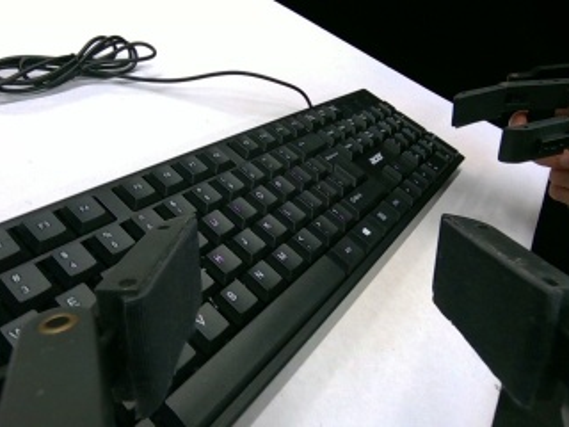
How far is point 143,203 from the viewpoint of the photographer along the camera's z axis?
0.197 m

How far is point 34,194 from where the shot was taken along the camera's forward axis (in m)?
0.205

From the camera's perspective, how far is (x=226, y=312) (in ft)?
0.557

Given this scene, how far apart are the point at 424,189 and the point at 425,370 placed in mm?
147

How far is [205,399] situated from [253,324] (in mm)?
37

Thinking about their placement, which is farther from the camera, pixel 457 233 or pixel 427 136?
pixel 427 136

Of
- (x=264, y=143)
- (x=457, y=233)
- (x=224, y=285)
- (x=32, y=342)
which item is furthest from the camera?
(x=264, y=143)

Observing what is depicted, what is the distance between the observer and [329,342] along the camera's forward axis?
197mm

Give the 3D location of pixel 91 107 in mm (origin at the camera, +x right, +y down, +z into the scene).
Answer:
(-137, -75, 274)

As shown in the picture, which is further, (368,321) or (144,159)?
(144,159)

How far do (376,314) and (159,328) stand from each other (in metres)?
0.169

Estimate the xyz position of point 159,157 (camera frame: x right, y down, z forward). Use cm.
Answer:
(-8.3, -3.7, 25.8)

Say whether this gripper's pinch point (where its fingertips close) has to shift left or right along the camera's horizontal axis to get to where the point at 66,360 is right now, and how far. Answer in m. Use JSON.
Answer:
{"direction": "left", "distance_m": 0.043}

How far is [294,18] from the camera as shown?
568 mm

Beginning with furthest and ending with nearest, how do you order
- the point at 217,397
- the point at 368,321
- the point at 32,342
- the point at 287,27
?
the point at 287,27 > the point at 368,321 > the point at 217,397 > the point at 32,342

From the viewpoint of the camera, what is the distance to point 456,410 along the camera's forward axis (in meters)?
0.191

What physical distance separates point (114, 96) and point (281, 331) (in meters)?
0.223

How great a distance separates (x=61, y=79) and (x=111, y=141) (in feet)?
0.221

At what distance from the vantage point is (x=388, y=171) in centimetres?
30.5

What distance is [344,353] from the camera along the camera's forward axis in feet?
0.641

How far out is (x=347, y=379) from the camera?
0.185 metres

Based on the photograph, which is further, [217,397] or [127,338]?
[217,397]

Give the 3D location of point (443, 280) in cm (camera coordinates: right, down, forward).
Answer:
(4.0, 1.7, 9.7)

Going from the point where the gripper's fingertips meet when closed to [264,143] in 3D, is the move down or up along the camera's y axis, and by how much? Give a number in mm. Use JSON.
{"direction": "up", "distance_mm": 56}

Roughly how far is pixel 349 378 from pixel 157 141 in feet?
0.641

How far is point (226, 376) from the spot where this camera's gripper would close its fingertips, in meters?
0.075

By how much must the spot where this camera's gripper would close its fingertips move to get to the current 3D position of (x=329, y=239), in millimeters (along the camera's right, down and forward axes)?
(16, 7, 110)
